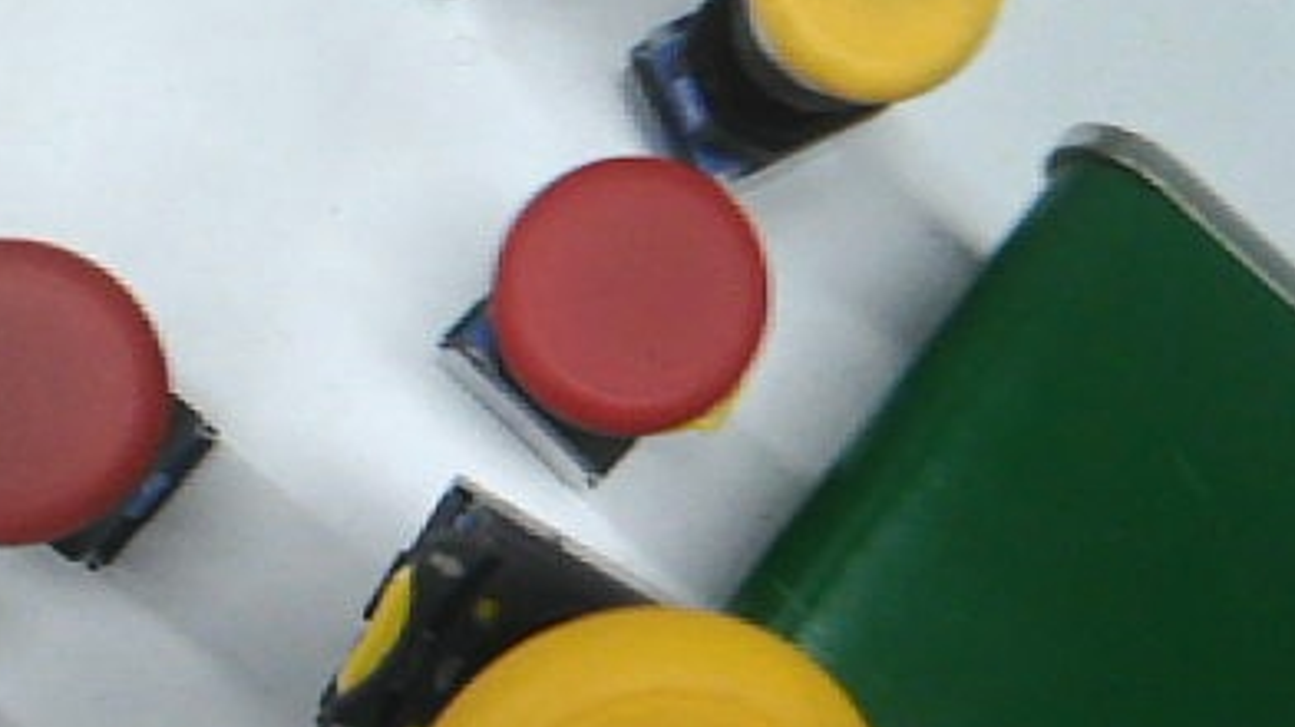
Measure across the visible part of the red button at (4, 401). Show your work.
Real size: about 3.7 cm
Endpoints: (4, 239), (4, 543)
Size in the image = 543 - 239 = 304 px
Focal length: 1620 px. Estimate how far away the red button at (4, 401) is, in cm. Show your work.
Distance from the camera = focal length * real size / size in the image = 1620 * 3.7 / 304 = 19.7 cm
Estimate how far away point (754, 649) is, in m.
0.124
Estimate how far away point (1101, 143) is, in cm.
24.0
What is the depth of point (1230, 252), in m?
0.239
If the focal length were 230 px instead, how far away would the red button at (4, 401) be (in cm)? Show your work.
Distance from the camera = focal length * real size / size in the image = 230 * 3.7 / 304 = 2.8 cm
